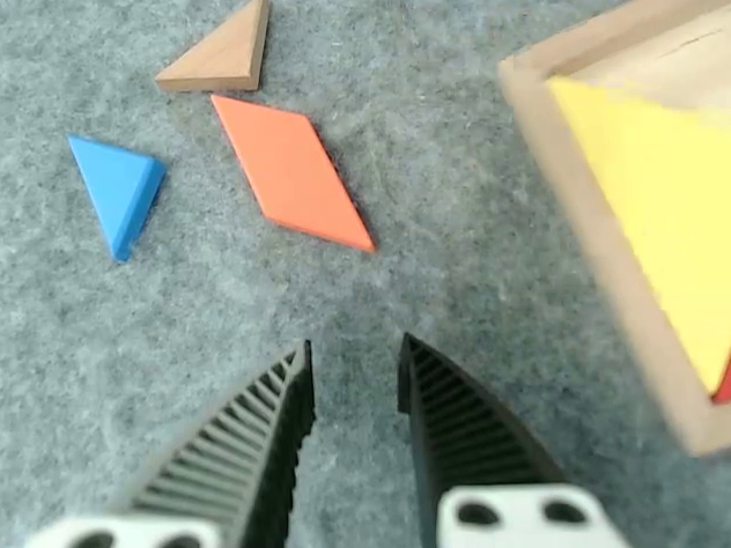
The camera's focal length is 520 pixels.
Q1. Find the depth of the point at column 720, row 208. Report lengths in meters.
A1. 0.137 m

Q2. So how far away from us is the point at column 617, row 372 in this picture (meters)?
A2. 0.145 m

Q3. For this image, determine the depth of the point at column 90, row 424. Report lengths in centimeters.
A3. 15.6 cm

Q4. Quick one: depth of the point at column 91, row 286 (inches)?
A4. 6.4 in

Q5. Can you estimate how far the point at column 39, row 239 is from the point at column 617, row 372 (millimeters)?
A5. 176 mm

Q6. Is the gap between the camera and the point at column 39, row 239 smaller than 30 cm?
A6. yes

